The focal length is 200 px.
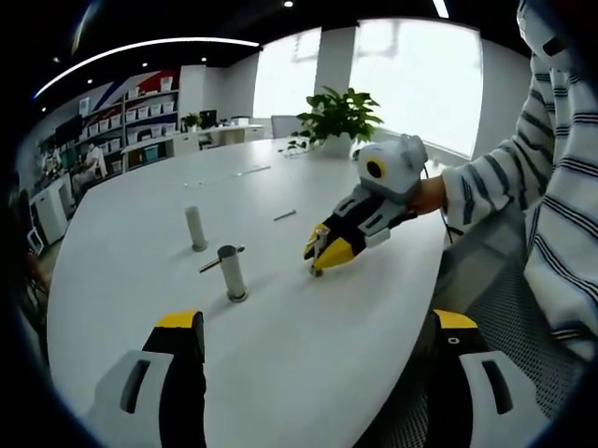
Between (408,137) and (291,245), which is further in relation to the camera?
(291,245)

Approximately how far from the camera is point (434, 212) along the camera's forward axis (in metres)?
0.476

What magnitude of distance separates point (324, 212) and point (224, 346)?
0.309 meters

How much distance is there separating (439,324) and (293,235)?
0.856ft

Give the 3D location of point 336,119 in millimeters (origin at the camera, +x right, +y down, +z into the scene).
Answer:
(114, -508, 813)

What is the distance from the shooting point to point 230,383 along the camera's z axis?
12.1 cm

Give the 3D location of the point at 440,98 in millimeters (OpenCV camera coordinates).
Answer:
(1515, -1538, 1588)

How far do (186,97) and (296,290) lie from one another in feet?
18.074

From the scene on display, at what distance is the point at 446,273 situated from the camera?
0.991 ft

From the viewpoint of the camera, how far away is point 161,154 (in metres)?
3.329

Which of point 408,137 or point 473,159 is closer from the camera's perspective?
point 408,137

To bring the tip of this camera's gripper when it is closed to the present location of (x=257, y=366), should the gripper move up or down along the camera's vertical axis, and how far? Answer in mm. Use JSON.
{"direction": "down", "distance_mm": 65}

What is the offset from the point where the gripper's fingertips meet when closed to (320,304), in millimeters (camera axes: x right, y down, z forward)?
(6, 27, 95)

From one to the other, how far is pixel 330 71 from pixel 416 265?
3.096 meters

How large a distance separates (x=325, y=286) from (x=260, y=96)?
4.403 m

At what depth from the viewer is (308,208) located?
1.334ft

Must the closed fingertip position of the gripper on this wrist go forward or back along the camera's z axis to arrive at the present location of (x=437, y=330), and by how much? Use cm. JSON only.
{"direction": "back", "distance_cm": 3.6}

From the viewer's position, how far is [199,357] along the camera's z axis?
65mm

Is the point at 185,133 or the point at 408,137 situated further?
the point at 185,133

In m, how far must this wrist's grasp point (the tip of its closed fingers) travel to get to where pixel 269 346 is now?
0.083

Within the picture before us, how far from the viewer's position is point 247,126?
278.2cm

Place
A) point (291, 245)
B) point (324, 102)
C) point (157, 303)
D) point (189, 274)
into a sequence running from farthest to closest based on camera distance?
point (324, 102), point (291, 245), point (189, 274), point (157, 303)

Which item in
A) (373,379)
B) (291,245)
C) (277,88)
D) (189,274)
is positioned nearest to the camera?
(373,379)

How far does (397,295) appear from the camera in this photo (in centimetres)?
22.8

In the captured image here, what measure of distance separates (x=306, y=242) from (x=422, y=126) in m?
2.445

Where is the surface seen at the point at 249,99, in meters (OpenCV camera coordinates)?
(-1.426, -2.917, 3.615)

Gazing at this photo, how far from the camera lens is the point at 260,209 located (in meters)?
0.386
